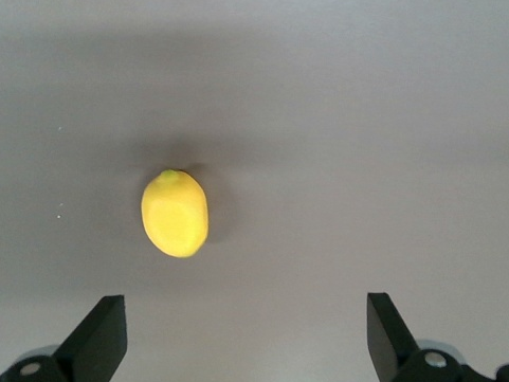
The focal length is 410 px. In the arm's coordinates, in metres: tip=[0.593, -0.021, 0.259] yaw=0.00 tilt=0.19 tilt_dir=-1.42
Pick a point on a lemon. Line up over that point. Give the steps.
Lemon: pixel (173, 200)
Spot straight below the gripper: (252, 133)
Error right in the picture: about -0.075 m
Error up in the picture: about -0.051 m
Picture right, in the arm's axes = (cos(yaw), sin(yaw)) = (cos(0.00), sin(0.00)) = (1.000, 0.000)
Picture up, in the arm's axes = (-sin(yaw), cos(yaw)) = (0.000, 1.000)
Move = error right * picture right + error up * picture up = -0.075 * (1.000, 0.000) + (-0.051) * (0.000, 1.000) = (-0.075, -0.051) m
New position = tip + move = (0.593, -0.021) + (-0.075, -0.051) = (0.518, -0.072) m
Distance to move = sqrt((-0.075)^2 + (-0.051)^2) = 0.091 m
Already lined up (within 0.02 m)? 0.091 >= 0.02, so no
